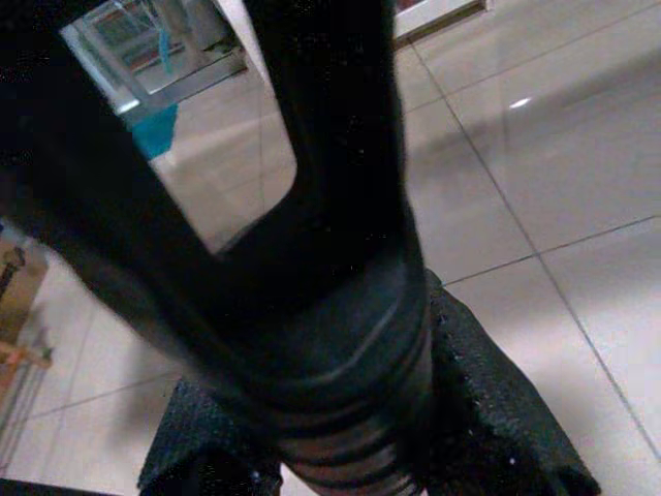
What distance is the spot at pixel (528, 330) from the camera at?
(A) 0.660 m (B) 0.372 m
(A)

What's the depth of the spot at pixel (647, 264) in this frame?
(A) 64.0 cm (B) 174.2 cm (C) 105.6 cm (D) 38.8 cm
(A)

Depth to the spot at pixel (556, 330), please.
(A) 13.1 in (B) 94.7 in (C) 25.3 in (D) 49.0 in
(C)

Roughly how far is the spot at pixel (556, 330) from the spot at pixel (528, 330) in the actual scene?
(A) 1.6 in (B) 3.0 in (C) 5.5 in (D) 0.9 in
(A)

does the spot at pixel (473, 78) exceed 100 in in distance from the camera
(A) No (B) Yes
(A)

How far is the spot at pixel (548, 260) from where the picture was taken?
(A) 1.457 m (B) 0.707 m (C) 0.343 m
(B)

